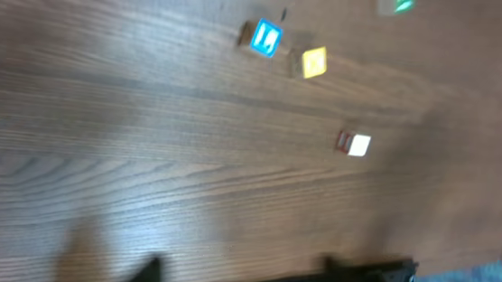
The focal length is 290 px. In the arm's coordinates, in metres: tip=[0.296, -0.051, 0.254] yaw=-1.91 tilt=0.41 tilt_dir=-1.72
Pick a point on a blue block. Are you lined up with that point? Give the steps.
Blue block: pixel (268, 32)
Where the gripper would land: (143, 109)
Offset right in the image ≈ 0.133 m
Offset up in the image ≈ 0.080 m
Image right, in the arm's axes = (cos(yaw), sin(yaw)) = (cos(-1.91), sin(-1.91)) = (-0.333, -0.943)
Image up, in the arm's axes = (-sin(yaw), cos(yaw)) = (0.943, -0.333)
Move = offset right * image right + offset up * image up = 0.133 * (-0.333, -0.943) + 0.080 * (0.943, -0.333) = (0.031, -0.152) m
Target = tip + move = (0.296, -0.051) + (0.031, -0.152) = (0.327, -0.203) m
Distance to move = sqrt(0.031^2 + (-0.152)^2) = 0.155 m
Lined up (within 0.02 m)? 0.155 >= 0.02, so no
